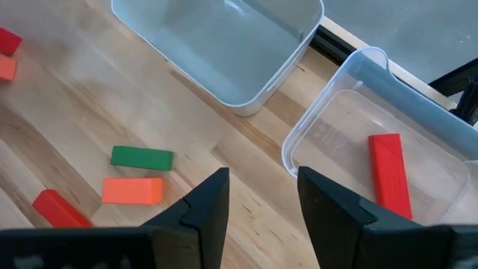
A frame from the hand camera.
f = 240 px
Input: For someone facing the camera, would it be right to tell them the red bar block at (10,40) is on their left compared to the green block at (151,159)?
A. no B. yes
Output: A
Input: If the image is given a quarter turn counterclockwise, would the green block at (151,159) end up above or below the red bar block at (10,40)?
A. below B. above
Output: B
